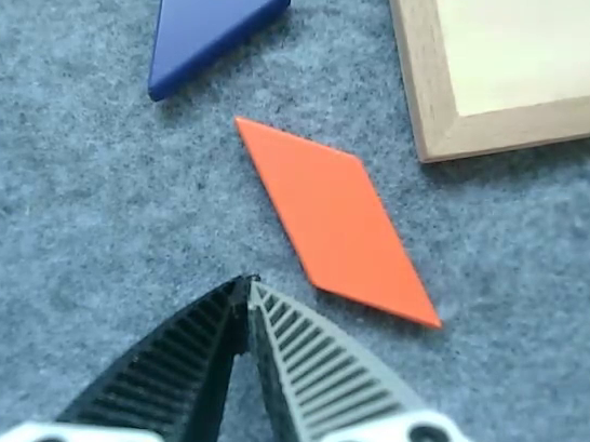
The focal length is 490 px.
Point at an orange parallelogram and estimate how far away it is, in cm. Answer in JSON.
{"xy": [337, 221], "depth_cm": 12.3}
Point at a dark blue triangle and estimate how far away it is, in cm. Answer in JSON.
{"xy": [208, 15], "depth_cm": 12.7}
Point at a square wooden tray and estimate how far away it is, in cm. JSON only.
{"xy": [424, 76], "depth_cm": 12.4}
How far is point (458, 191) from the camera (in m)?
0.131
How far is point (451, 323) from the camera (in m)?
0.129
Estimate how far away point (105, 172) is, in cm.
13.5
